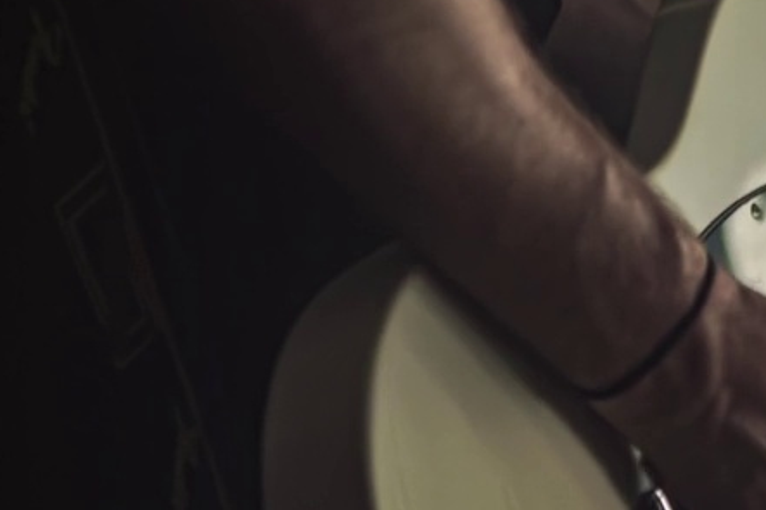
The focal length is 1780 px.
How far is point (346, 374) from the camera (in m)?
0.571
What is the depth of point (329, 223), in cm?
63.6
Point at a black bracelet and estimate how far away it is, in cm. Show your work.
Pixel: (663, 344)
Opposite edges: (597, 401), (713, 255)
Size in pixels = √((713 − 597)² + (401 − 255)²) = 186 px
True size ≈ 6.7 cm
Distance from the camera = focal length × true size ÷ size in pixels = 1780 × 6.7 ÷ 186 = 64.1 cm
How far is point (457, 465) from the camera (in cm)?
58.6
